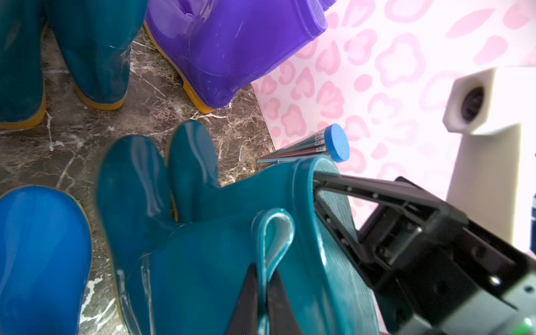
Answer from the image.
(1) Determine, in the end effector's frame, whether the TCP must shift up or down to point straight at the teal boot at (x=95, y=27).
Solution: Up
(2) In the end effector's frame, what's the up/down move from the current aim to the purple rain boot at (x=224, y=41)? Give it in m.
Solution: Up by 0.119 m
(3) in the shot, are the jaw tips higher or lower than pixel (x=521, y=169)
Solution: Lower
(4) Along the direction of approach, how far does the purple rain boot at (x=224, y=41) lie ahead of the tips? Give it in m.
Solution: About 0.273 m
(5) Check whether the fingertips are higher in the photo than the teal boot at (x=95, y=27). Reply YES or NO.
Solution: NO
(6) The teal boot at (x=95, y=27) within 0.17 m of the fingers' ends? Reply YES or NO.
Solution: NO
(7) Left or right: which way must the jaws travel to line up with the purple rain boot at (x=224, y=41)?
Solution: Left
